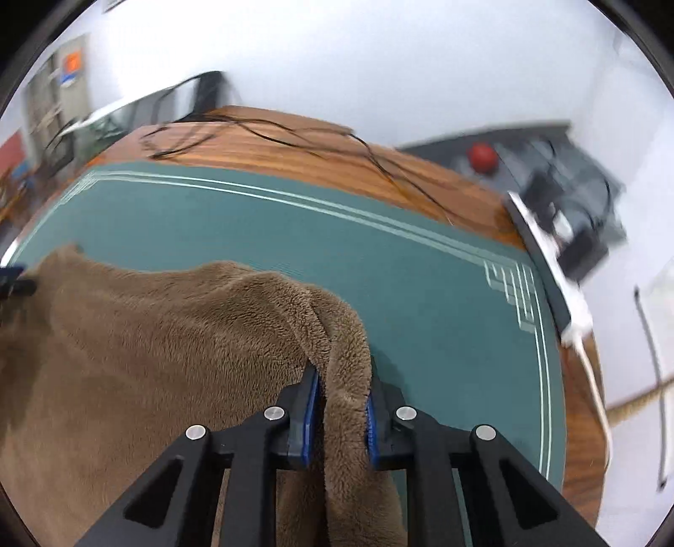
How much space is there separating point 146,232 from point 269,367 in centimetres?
22.1

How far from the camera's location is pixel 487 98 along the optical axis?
1100 mm

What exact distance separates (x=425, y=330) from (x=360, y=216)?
0.142 meters

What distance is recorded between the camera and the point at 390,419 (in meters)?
0.076

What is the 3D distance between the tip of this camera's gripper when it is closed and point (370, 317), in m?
0.081

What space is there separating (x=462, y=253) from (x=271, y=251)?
0.676 feet

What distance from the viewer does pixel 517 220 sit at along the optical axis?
1.039 feet

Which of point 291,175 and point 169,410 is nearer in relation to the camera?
point 169,410

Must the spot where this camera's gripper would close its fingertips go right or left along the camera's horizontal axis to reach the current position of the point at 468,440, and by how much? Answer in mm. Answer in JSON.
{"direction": "right", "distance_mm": 39}

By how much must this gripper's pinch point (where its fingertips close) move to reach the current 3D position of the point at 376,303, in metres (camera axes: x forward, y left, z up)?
(0.084, -0.029, 0.030)

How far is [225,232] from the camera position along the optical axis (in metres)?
0.232

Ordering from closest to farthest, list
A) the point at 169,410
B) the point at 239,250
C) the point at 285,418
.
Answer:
1. the point at 285,418
2. the point at 169,410
3. the point at 239,250

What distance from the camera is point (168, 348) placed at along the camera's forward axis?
12.4 centimetres

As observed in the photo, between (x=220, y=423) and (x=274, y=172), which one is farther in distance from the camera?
(x=274, y=172)

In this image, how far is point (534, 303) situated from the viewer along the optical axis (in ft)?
0.814

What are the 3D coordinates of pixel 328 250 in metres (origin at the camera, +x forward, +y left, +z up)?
(0.238, 0.011, 0.042)

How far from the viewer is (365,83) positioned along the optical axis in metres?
1.245

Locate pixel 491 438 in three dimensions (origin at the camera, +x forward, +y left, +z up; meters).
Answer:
(0.059, -0.045, -0.042)

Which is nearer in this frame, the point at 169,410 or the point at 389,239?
the point at 169,410

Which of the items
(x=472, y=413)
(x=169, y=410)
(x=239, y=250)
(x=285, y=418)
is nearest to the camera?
(x=285, y=418)

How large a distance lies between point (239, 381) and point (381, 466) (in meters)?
0.089

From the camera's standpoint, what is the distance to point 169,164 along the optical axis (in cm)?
29.9

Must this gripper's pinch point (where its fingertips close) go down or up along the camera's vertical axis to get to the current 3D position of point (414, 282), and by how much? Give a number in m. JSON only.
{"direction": "up", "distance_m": 0.049}

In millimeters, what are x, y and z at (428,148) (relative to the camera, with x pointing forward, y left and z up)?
(1515, -603, 1013)

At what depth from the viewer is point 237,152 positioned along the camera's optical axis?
13.22 inches

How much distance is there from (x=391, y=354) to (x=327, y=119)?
180.8 cm

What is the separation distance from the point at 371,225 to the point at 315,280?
0.099 m
